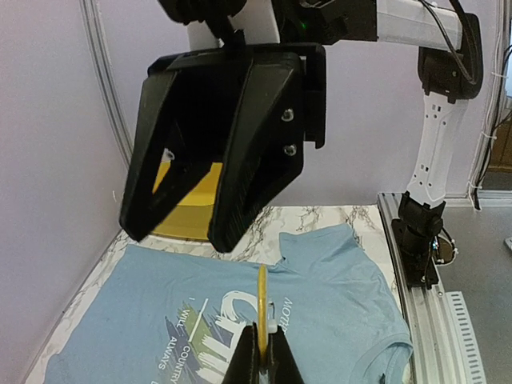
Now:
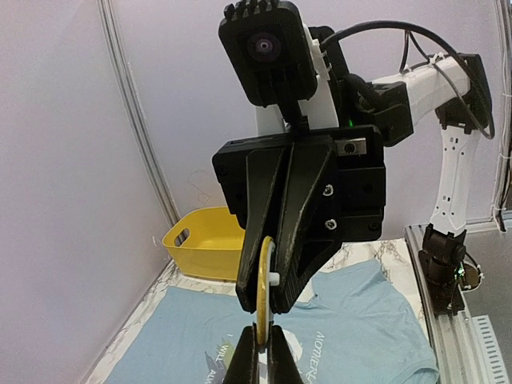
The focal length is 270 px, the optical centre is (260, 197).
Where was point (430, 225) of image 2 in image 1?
[407, 192]
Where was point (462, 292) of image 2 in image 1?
[436, 265]
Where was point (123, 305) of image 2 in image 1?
[80, 265]
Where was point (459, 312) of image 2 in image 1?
[433, 286]
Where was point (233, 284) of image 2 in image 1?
[196, 243]
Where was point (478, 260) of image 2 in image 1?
[452, 235]
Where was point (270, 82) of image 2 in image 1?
moved
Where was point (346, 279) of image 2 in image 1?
[315, 243]
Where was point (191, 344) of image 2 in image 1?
[151, 308]
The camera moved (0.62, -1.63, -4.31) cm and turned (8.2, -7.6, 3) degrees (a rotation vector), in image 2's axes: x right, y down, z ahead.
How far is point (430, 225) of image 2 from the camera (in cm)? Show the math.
Match in image 1: (407, 192)
Lens distortion: too large to triangulate
Depth ≈ 45.5 cm
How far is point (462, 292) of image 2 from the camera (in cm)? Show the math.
Match in image 1: (436, 265)
Lens distortion: too large to triangulate
Depth ≈ 43.8 cm
